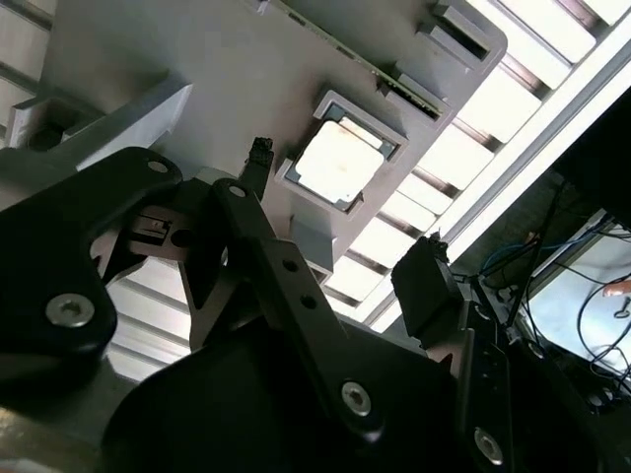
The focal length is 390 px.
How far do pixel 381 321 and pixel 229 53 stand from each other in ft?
0.771

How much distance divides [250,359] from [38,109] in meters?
0.215

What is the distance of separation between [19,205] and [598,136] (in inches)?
50.19

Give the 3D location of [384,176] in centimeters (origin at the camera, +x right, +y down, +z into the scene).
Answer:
(4.6, -3.8, 25.5)

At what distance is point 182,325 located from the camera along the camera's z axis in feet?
1.117

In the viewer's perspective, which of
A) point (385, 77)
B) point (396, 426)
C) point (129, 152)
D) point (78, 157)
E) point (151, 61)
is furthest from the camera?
point (151, 61)

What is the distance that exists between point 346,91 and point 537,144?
0.429 ft

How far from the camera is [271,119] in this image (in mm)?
236

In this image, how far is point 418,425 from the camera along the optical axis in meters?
0.071

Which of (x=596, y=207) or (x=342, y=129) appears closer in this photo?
(x=342, y=129)

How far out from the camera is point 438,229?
285mm

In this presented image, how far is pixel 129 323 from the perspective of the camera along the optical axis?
1.116 feet

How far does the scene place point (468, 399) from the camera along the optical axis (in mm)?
75

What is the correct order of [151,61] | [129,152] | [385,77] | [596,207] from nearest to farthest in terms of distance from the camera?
[129,152]
[385,77]
[151,61]
[596,207]

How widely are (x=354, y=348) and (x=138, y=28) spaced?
0.711 ft

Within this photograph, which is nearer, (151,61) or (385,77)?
(385,77)

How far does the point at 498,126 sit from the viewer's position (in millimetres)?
244

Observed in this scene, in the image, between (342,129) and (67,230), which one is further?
(342,129)

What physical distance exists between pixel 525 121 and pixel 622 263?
122.2 cm

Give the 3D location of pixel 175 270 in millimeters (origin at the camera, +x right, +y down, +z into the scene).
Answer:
(-109, 28, 308)

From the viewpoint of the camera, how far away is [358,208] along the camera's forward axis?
0.254m

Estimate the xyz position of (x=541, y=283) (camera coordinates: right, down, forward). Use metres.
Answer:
(0.708, 0.151, 1.206)

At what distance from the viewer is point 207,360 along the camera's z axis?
0.219 ft
